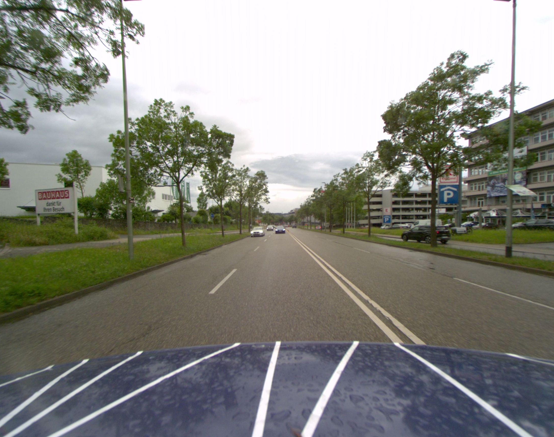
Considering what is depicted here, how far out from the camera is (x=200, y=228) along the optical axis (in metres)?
41.8

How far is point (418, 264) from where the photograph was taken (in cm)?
951

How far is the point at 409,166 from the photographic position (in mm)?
14249

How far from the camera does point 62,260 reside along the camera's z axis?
7287 millimetres

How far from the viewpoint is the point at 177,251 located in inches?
506

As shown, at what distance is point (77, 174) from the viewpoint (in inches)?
988

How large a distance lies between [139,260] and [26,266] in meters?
3.38

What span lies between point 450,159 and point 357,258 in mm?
8970

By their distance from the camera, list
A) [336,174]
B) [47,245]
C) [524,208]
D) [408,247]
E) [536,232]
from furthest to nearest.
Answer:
[524,208]
[336,174]
[536,232]
[408,247]
[47,245]

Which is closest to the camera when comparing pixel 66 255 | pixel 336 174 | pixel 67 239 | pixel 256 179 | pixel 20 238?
pixel 66 255

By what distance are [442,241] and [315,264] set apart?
15.1m

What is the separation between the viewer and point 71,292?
5.63 metres

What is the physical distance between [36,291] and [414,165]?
1738 cm

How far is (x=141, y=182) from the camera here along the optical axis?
12710 mm

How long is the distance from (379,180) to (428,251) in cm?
1408

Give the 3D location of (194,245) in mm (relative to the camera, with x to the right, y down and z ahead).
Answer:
(-5584, 1851, 15542)

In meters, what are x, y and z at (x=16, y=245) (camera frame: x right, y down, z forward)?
(-11.63, 1.22, 10.36)

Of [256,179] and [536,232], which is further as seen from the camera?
[256,179]

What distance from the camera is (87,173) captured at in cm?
2560

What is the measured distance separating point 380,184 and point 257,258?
694 inches

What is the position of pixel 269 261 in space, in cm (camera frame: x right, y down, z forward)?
(-33, 200, 1056)

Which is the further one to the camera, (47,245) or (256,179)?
(256,179)
